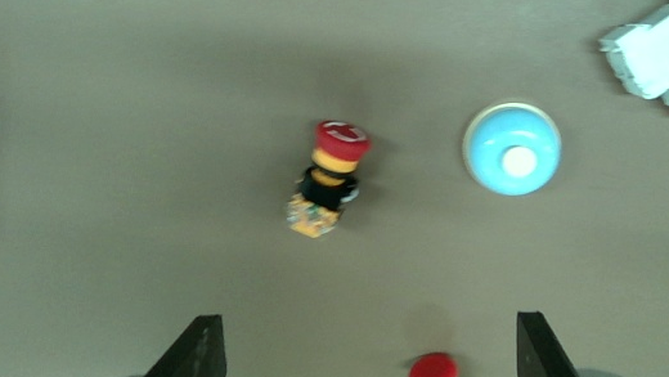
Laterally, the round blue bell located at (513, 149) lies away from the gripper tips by 3.2 inches to the right.
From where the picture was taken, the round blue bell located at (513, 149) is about 12.3 inches away.
